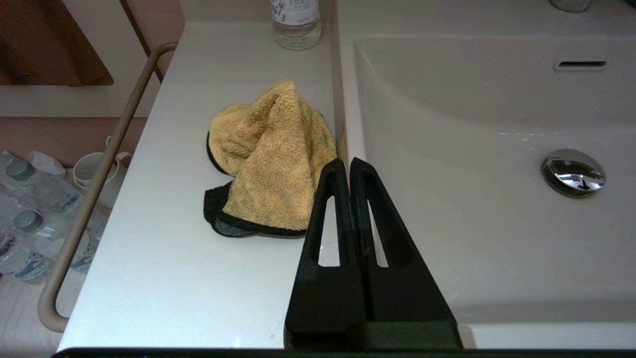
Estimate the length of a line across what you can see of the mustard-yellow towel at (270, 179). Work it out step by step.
True size ≈ 12.8 cm
Edges: (268, 235), (275, 83)
Size in pixels = √((275 - 268)² + (235 - 83)²) = 152 px
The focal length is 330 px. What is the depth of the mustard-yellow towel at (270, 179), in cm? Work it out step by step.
Depth = focal length · true size / size in pixels = 330 · 12.8 / 152 = 27.8 cm
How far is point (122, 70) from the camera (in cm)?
59.4
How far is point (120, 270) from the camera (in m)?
0.28
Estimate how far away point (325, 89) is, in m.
0.43
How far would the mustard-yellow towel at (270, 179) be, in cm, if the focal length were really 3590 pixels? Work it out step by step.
Depth = focal length · true size / size in pixels = 3590 · 12.8 / 152 = 302.3 cm
